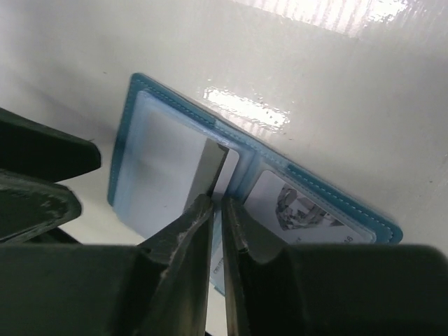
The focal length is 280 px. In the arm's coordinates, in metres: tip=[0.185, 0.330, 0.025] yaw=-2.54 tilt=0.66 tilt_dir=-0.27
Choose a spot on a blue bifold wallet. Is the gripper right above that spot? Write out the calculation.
Blue bifold wallet: at (178, 152)
Going straight down, the gripper lands at: (226, 196)
Error right in the image: about -0.030 m
Error up in the image: about 0.023 m
Image right, in the arm's axes = (cos(yaw), sin(yaw)) = (cos(-2.54), sin(-2.54)) = (-0.824, -0.566)
Image up, in the arm's axes = (-sin(yaw), cos(yaw)) = (0.566, -0.824)
Move = error right * image right + error up * image up = -0.030 * (-0.824, -0.566) + 0.023 * (0.566, -0.824) = (0.038, -0.002) m
Goal = tip + move = (0.185, 0.330) + (0.038, -0.002) = (0.223, 0.328) m
Length of the move = sqrt(0.038^2 + (-0.002)^2) = 0.038 m
Lined up (within 0.02 m)? 0.038 >= 0.02, so no
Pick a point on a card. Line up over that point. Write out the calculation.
Card: at (282, 209)
Going straight down, the gripper lands at: (226, 196)
Error right in the image: about 0.033 m
Error up in the image: about 0.002 m
Image right, in the arm's axes = (cos(yaw), sin(yaw)) = (cos(-2.54), sin(-2.54)) = (-0.824, -0.566)
Image up, in the arm's axes = (-sin(yaw), cos(yaw)) = (0.566, -0.824)
Move = error right * image right + error up * image up = 0.033 * (-0.824, -0.566) + 0.002 * (0.566, -0.824) = (-0.026, -0.020) m
Goal = tip + move = (0.185, 0.330) + (-0.026, -0.020) = (0.159, 0.310) m
Length of the move = sqrt((-0.026)^2 + (-0.020)^2) = 0.033 m
Lined up before the move (within 0.02 m)? 0.033 >= 0.02, so no
